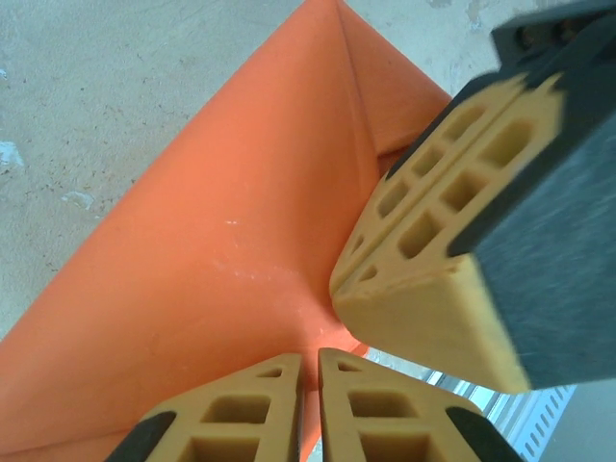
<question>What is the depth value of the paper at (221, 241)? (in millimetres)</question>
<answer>88mm</answer>
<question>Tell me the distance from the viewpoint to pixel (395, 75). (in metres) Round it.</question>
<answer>0.11m</answer>
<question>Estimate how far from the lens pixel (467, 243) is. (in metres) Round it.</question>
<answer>0.06m</answer>
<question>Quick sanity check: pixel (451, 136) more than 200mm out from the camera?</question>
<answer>no</answer>
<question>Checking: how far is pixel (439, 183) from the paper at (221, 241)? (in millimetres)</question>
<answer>51mm</answer>
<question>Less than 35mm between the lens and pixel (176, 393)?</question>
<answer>no</answer>
